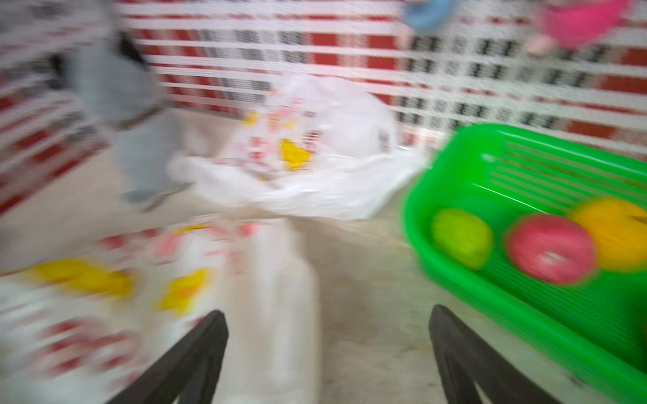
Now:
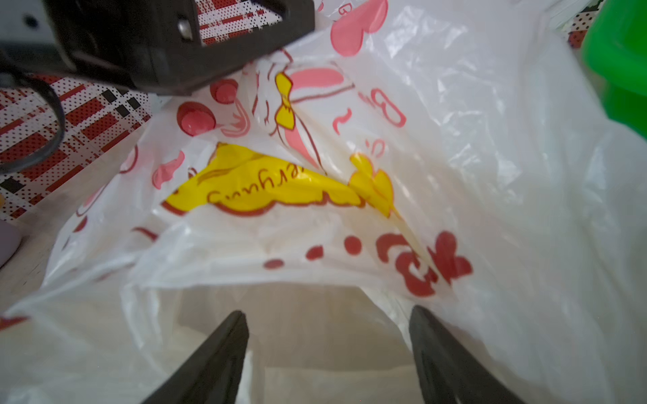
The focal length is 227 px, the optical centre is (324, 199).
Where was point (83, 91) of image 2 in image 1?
[27, 124]
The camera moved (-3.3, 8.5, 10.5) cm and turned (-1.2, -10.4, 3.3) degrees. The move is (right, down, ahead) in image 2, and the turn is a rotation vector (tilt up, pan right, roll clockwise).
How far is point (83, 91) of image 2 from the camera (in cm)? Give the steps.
Match in image 1: (27, 124)
Lens distortion: small, but non-square pixels can throw off triangulation
Depth by eye ≈ 46.2 cm
